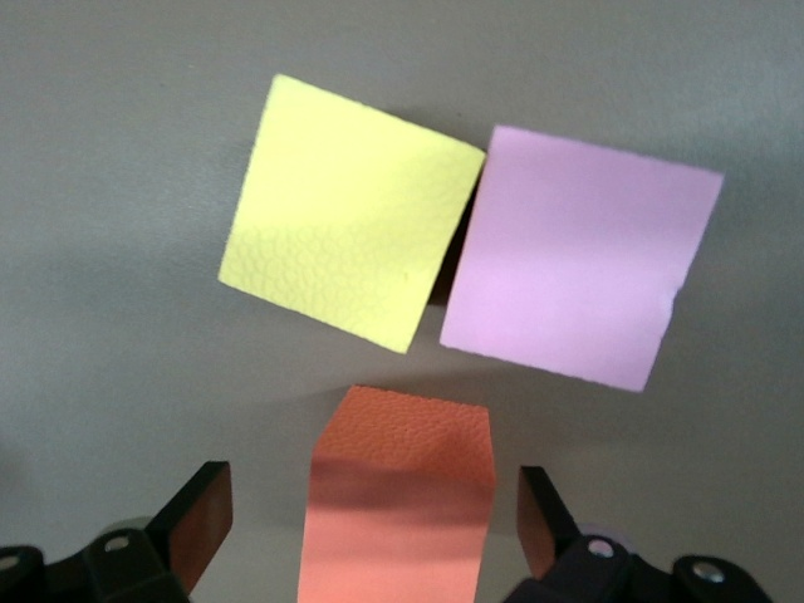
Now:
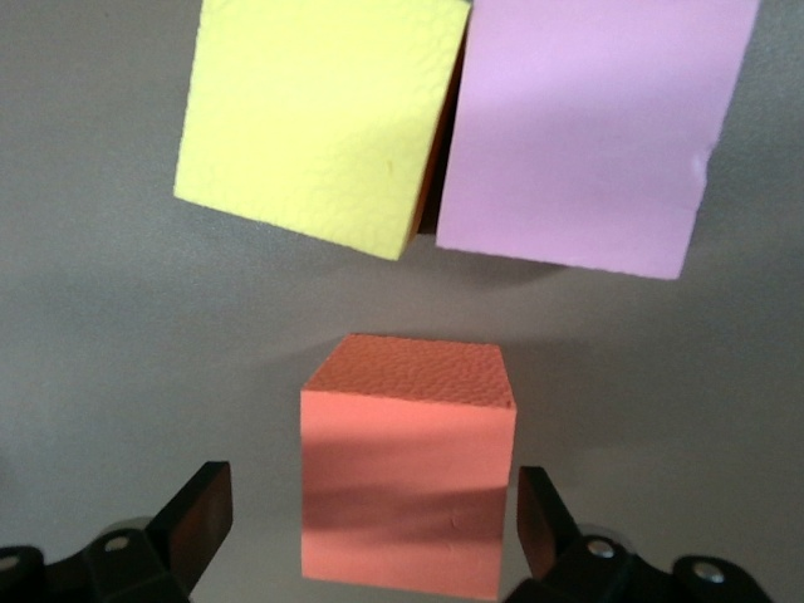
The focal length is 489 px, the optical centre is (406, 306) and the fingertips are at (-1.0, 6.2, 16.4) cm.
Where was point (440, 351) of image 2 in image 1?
[434, 411]
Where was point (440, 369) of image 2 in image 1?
[433, 433]
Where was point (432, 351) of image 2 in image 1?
[427, 411]
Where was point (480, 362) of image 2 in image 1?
[469, 427]
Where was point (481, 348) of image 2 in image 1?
[471, 411]
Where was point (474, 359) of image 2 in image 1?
[464, 424]
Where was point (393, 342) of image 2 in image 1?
[393, 398]
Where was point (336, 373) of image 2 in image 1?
[341, 432]
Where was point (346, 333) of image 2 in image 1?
[351, 384]
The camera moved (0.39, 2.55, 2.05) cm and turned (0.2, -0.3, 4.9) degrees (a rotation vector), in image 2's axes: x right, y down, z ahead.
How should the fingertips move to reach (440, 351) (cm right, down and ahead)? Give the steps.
Same point in image 1: (434, 411)
Lens distortion: small
Without the rotation = (434, 411) rotated by (-0.2, 0.3, -4.9) degrees = (446, 410)
Parallax in y = 410 − 351 = 59 px
Pixels from centre = 410 − 306 = 104 px
Depth = (focal length × move down − pixels from centre × move ahead) / parallax = (489 × 2.55 − 104 × 2.05) / 59 = (1246.95 − 213.2) / 59 = 1033.75 / 59 = 17.5 cm
Right of the camera = (x − centre x) × depth / focal length = (440 − 406) × 17.5 / 489 = 1.2 cm
Down from the camera = (y − centre y) × depth / focal length = (351 − 306) × 17.5 / 489 = 1.6 cm
From the fingertips = (right, down, depth) − fingertips = (1.2, 1.6, 17.5) − (-1.0, 6.2, 16.4) = (2.2, -4.6, 1.1) cm
Is that point where the fingertips would close? no
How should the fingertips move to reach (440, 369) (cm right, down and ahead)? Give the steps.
Same point in image 1: (433, 433)
Lens distortion: small
Without the rotation = (433, 433) rotated by (-0.2, 0.3, -4.9) degrees = (446, 432)
Parallax in y = 432 − 369 = 63 px
Pixels from centre = 432 − 306 = 126 px
Depth = (focal length × move down − pixels from centre × move ahead) / parallax = (489 × 2.55 − 126 × 2.05) / 63 = (1246.95 − 258.3) / 63 = 988.65 / 63 = 15.7 cm
Right of the camera = (x − centre x) × depth / focal length = (440 − 406) × 15.7 / 489 = 1.1 cm
Down from the camera = (y − centre y) × depth / focal length = (369 − 306) × 15.7 / 489 = 2.0 cm
From the fingertips = (right, down, depth) − fingertips = (1.1, 2.0, 15.7) − (-1.0, 6.2, 16.4) = (2.1, -4.2, -0.7) cm
Is that point where the fingertips would close? no
